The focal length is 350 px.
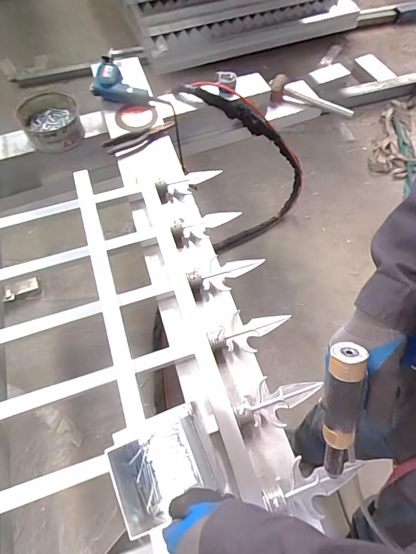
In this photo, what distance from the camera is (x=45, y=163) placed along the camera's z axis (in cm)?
108.3

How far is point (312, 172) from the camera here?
5.914 ft

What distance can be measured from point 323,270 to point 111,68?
1.084 m

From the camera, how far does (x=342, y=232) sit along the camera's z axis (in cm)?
159.2

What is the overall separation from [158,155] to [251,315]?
747mm

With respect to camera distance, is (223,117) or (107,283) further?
(223,117)

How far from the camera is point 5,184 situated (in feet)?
3.536

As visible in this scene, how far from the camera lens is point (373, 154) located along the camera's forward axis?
1825 mm

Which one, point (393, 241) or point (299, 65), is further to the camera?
point (299, 65)

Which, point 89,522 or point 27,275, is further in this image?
point 89,522

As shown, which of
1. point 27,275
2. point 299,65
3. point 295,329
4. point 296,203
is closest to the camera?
point 27,275

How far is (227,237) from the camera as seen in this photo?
1598 mm

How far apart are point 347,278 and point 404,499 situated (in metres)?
1.149

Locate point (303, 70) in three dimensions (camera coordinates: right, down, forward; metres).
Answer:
(0.649, -1.414, 2.416)

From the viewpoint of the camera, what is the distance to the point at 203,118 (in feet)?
3.736

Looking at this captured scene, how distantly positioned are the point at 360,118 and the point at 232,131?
3.748 ft

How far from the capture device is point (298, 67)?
2405 millimetres

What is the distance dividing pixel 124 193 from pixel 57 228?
0.598ft

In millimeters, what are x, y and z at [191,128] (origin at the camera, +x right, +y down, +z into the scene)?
(-55, -487, 1161)

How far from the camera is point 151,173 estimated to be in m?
1.045

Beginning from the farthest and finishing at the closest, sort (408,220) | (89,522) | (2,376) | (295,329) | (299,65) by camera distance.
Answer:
(299,65)
(295,329)
(89,522)
(2,376)
(408,220)

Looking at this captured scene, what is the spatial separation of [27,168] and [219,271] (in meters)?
0.739

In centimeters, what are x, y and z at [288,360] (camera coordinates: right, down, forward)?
(30.2, 31.5, 132.8)
